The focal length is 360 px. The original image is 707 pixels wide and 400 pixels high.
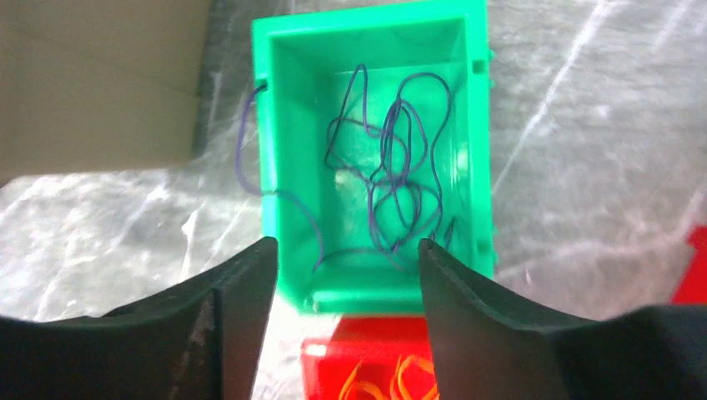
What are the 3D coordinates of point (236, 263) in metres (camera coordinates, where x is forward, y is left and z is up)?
(0.109, 0.037, -0.020)

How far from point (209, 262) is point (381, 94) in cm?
18.9

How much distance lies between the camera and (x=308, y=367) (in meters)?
0.20

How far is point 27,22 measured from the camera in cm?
13.5

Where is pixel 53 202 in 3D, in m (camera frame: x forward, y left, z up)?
(0.309, 0.264, -0.004)

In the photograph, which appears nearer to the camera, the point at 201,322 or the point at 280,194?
the point at 201,322

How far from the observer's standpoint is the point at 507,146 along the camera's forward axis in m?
0.25

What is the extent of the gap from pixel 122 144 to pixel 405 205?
0.594 feet

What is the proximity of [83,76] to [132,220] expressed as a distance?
0.16 m

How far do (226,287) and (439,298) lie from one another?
0.206ft

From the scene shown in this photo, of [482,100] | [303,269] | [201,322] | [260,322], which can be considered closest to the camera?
[201,322]

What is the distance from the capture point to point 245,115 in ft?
0.91

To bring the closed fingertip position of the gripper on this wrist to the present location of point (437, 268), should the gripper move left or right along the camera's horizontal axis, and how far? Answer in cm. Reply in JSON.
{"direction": "right", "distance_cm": 3.0}

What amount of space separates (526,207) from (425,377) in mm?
138

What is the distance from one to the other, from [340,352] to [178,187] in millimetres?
188

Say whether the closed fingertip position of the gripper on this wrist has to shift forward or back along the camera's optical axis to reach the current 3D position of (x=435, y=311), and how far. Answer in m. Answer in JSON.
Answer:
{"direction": "back", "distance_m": 0.031}

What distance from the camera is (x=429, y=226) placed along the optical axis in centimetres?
25.9

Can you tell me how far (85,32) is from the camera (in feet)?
0.53

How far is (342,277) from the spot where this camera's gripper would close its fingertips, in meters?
0.11

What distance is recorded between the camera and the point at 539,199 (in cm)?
25.0

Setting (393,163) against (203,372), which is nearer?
(203,372)

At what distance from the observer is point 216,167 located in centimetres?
28.4

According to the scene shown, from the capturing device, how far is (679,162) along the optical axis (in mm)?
235

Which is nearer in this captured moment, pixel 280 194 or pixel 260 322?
pixel 260 322

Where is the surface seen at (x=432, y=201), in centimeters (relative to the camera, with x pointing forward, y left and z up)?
(25.7, -5.1, -0.2)

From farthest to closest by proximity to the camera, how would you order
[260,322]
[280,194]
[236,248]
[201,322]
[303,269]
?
[236,248]
[303,269]
[280,194]
[260,322]
[201,322]

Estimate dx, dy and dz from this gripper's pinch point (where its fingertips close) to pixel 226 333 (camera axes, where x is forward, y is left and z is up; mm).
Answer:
(-54, 30, -17)
